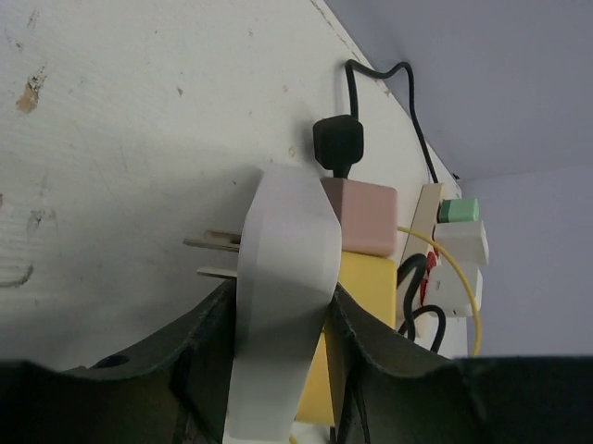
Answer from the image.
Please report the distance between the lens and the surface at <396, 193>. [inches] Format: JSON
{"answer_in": 8.0}
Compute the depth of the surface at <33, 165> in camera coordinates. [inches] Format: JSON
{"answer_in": 5.0}
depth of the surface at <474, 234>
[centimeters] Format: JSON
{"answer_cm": 42.6}
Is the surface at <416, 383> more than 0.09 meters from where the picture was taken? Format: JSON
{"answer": false}
